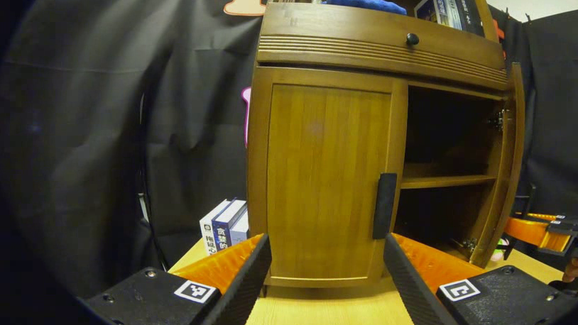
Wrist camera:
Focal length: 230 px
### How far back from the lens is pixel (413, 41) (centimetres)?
29.2 cm, roughly.

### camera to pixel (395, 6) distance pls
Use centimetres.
Approximately 32.0 cm.

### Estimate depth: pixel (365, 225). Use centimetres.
38.8 cm.

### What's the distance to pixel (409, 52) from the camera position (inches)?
Somewhere near 12.2 in.

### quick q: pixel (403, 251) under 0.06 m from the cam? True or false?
false

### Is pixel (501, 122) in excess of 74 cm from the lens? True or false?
false

